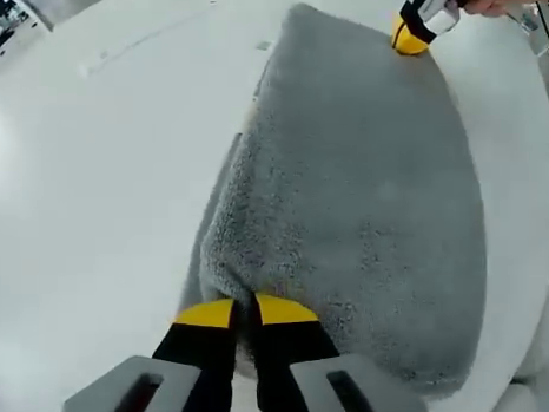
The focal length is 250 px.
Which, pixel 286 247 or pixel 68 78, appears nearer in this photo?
pixel 286 247

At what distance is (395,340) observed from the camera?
0.362 ft

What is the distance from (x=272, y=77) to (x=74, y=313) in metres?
0.230

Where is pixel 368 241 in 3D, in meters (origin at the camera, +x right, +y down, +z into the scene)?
(0.052, 0.020, 0.132)

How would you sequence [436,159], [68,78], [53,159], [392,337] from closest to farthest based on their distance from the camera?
[392,337]
[436,159]
[53,159]
[68,78]

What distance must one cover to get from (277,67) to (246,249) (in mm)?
146

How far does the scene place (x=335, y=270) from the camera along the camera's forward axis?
0.409 feet

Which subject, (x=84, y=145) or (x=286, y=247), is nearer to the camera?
(x=286, y=247)

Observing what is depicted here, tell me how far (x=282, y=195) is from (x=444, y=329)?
132 millimetres

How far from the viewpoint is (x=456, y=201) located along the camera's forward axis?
5.52 inches

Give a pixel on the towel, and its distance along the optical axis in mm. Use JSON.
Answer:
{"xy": [358, 206], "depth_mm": 139}

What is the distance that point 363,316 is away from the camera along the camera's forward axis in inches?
4.55

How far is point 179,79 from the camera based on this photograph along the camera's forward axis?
209 mm

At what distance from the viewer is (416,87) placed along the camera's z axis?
0.575 ft

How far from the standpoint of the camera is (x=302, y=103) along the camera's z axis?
16.4 centimetres

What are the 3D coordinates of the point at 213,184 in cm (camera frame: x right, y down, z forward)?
(-4.0, -1.4, 15.9)

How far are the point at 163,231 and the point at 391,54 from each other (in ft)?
0.843

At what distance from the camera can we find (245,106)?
18.8 cm
